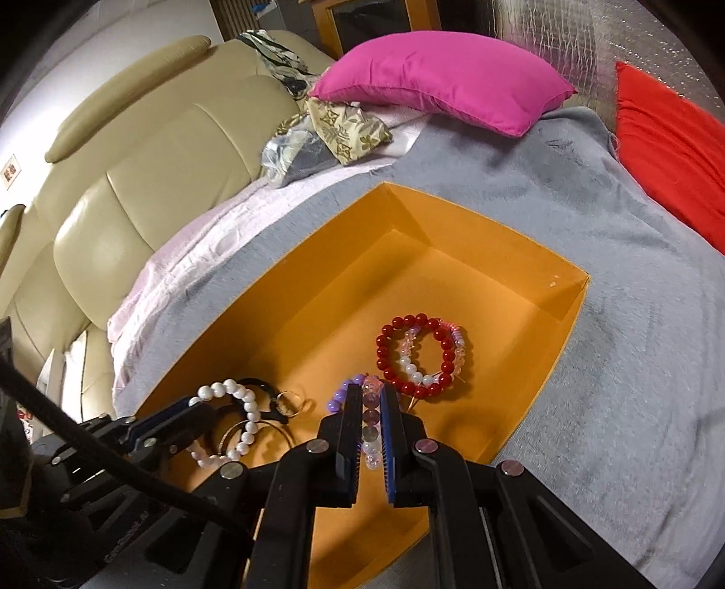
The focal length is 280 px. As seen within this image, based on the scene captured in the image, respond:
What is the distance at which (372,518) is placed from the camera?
149 millimetres

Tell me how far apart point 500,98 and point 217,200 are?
0.502 metres

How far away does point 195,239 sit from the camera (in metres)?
0.407

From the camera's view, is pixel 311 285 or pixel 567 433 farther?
pixel 311 285

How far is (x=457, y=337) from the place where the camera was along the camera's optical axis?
0.199 m

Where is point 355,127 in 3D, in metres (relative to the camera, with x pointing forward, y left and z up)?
(0.407, 0.021, 0.337)

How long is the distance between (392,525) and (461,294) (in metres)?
0.187

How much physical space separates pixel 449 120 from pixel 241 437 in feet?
1.646

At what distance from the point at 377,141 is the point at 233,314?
382mm

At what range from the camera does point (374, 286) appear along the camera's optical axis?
25.0 cm

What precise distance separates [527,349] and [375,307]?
130 millimetres

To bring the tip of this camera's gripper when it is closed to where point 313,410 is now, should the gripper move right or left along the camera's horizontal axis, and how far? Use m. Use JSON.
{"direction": "left", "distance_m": 0.041}

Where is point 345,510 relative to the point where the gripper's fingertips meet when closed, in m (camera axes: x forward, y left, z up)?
(0.026, 0.015, -0.092)

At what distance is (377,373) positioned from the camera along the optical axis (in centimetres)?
20.4

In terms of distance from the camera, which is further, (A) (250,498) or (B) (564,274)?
(B) (564,274)

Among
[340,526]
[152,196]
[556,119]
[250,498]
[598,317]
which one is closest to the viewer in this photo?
[250,498]

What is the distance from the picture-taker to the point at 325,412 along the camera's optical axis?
0.642 feet

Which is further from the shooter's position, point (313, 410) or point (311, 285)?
point (311, 285)

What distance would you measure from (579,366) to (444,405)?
11.7 centimetres

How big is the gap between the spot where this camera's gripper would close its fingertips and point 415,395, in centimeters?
6.5

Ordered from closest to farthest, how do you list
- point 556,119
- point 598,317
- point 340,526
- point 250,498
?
point 250,498, point 340,526, point 598,317, point 556,119

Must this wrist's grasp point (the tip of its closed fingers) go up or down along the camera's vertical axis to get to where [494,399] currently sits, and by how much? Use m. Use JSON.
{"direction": "down", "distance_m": 0.020}

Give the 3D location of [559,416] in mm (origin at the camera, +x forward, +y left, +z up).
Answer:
(159, -141, -71)

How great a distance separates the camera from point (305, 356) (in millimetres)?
225

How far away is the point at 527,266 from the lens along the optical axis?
186 mm

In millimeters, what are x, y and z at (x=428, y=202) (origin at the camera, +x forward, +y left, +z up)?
(222, -53, 101)

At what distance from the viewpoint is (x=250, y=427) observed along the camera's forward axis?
0.613 ft
